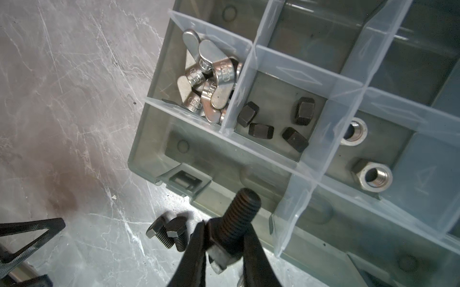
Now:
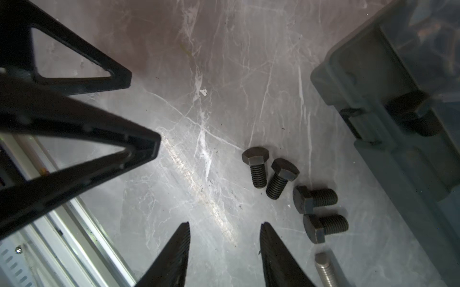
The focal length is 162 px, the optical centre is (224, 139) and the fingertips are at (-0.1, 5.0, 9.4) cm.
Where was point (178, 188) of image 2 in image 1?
[132, 270]
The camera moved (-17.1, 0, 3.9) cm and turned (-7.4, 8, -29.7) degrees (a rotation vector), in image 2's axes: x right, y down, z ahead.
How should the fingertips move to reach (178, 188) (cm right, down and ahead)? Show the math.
Same point in image 1: (132, 270)
Lens distortion: small
Without the rotation = (132, 270) rotated by (7.4, -8, 29.7) degrees = (56, 184)
Parallax in x = 56 - 178 = -122 px
Pixels from centre = 56 - 224 = -168 px
Depth = (focal length · move right - pixels from centre · move ahead) / parallax = (162 · (-17.1) - (-168) · 3.9) / (-122) = (-2770.2 - (-655.2)) / (-122) = -2115 / (-122) = 17.3 cm
Right of the camera ≈ -5.0 cm
Down from the camera ≈ 5.0 cm
From the fingertips = (right, down, depth) - fingertips = (-5.0, 5.0, 17.3) - (-0.1, 5.0, 9.4) = (-4.9, 0.0, 7.9) cm
Between the fingers? no
